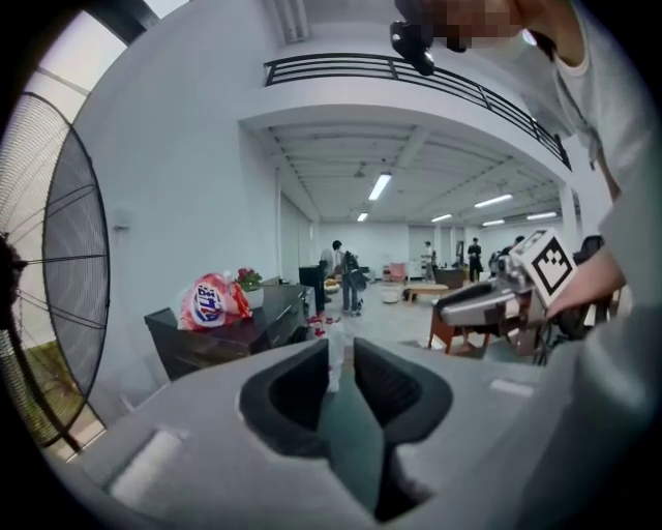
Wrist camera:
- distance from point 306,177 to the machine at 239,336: 3.16 meters
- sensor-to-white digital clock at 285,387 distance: No white digital clock visible
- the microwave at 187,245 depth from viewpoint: Not in frame
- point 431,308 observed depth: 2.79 meters
